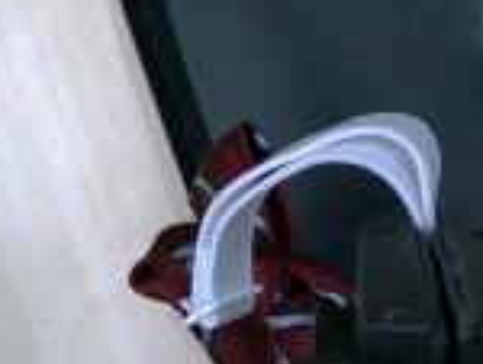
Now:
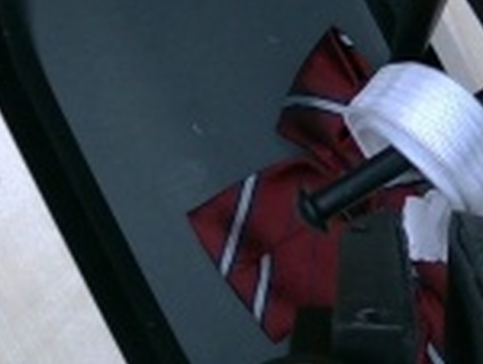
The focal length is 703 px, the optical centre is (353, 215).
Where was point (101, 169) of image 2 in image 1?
[214, 117]
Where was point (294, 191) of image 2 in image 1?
hidden
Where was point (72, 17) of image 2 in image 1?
out of view
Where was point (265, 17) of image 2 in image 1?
out of view
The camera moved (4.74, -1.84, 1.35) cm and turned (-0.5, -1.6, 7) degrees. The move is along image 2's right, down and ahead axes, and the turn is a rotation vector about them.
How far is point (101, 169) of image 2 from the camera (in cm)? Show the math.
In image 1: (214, 117)
Lens distortion: small
Corrected for the turn = (214, 117) rotated by (0.5, 1.6, -7) degrees = (223, 128)
Shift in x = 223 - 101 = 122 px
Pixels from centre = 223 - 353 = -130 px
Depth = (focal length * move right - pixels from centre * move ahead) / shift = (703 * 4.74 - (-130) * 1.35) / 122 = (3332.22 - (-175.5)) / 122 = 3507.72 / 122 = 28.8 cm
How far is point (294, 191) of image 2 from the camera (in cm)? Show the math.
In image 1: hidden, so can't triangulate
Depth ≈ 28.1 cm
